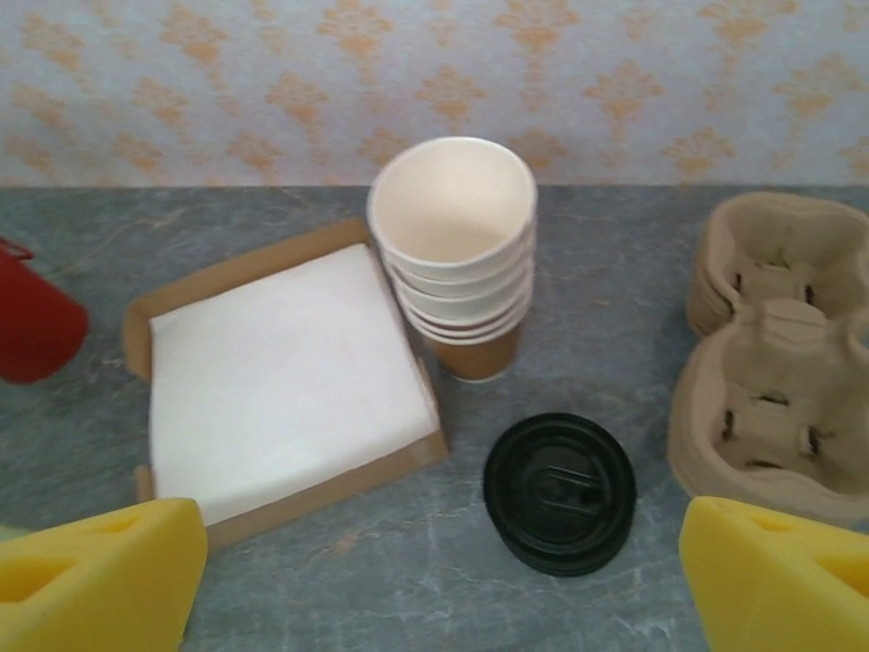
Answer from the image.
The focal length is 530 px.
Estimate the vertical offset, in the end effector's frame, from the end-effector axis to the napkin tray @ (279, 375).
0.147 m down
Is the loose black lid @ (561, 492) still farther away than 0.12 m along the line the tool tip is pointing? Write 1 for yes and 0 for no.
1
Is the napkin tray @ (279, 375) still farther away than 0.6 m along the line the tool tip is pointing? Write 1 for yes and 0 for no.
0
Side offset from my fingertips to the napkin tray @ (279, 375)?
0.126 m left
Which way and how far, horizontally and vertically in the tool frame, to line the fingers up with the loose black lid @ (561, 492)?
0.075 m right and 0.167 m down
